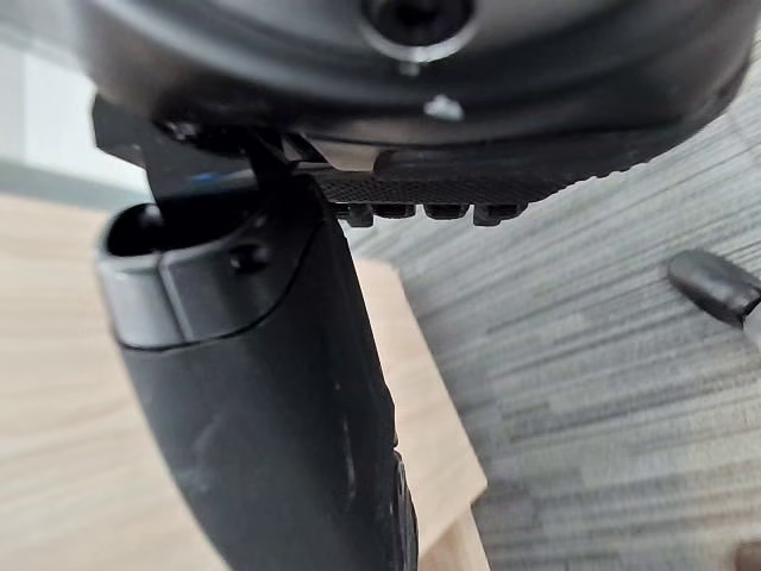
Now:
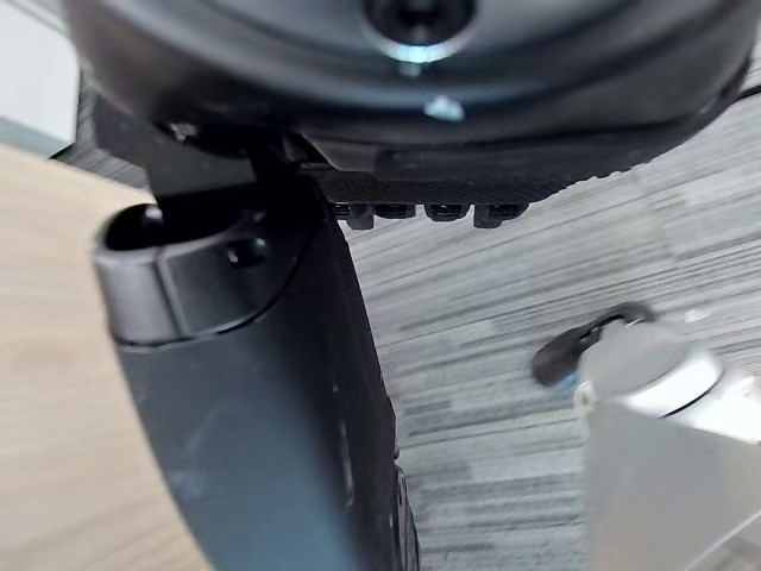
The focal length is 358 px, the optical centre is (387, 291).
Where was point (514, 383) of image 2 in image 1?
[617, 378]
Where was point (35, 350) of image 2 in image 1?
hidden
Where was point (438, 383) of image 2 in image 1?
[532, 384]
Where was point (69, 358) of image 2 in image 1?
hidden
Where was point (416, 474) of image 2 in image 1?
[523, 482]
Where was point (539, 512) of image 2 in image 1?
[666, 515]
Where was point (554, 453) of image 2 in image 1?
[677, 451]
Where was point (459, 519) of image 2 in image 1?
[575, 525]
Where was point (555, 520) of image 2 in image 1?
[687, 523]
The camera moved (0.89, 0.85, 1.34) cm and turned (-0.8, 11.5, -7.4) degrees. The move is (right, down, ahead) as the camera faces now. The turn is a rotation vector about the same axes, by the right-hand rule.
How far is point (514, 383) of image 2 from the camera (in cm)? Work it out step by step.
Match in image 1: (617, 378)
Lens distortion: small
Without the rotation = (617, 378) rotated by (0.8, -11.5, 7.4) degrees = (515, 386)
Disparity in y = 386 - 383 = 3 px, too small to triangulate
Estimated depth ≈ 59.6 cm
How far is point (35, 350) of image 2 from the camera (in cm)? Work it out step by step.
Match in image 1: hidden, so can't triangulate
Estimated depth ≈ 29.1 cm
